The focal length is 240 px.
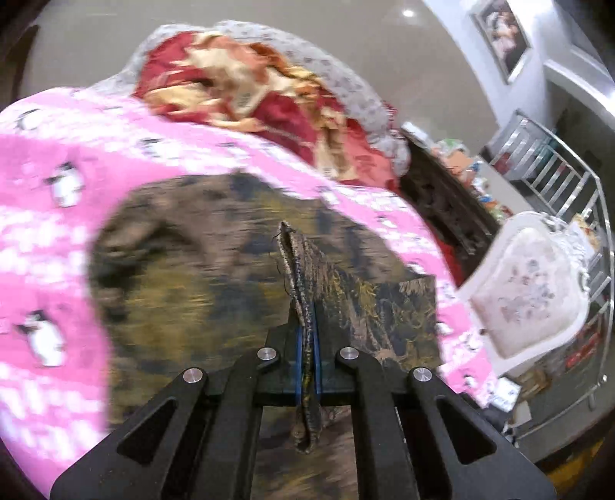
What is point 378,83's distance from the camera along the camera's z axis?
3.337 ft

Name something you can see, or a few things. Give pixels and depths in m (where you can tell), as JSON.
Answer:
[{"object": "pink penguin-print blanket", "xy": [42, 239]}, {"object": "patterned garment", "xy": [200, 292], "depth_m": 0.176}]

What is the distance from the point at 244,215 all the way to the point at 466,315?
52.6cm

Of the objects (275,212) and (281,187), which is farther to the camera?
(281,187)

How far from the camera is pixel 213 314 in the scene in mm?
174

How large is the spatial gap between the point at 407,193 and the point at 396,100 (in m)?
0.580

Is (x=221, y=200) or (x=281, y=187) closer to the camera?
(x=221, y=200)

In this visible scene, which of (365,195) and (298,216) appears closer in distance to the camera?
(298,216)

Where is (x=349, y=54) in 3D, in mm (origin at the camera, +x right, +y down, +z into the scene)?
(226, -974, 855)

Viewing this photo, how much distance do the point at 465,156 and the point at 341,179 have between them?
117.6cm

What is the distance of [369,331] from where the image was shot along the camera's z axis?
183 mm

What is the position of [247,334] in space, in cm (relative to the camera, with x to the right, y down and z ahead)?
(-4.6, 6.8, 18.0)

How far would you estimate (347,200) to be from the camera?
0.463 m

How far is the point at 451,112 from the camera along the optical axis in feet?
4.110

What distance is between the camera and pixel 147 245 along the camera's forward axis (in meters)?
0.160

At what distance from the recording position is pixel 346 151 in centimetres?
82.4

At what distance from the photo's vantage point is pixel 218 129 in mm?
314

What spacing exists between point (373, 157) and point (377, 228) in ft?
1.836
